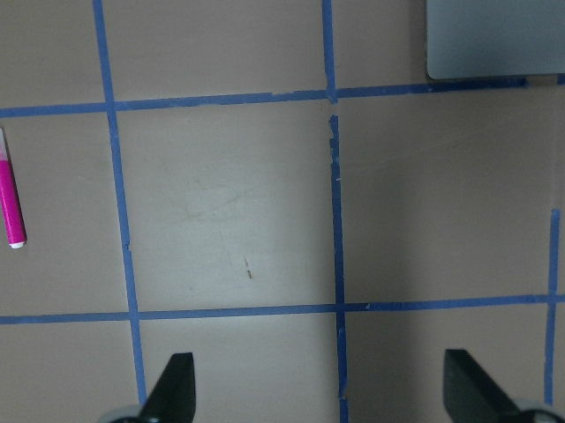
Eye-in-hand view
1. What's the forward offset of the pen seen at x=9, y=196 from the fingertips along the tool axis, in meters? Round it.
0.30 m along the approach axis.
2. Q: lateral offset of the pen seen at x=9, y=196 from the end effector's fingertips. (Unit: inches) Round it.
13 in left or so.
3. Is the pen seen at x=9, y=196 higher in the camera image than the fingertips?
Yes.
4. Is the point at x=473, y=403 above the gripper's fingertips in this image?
No.
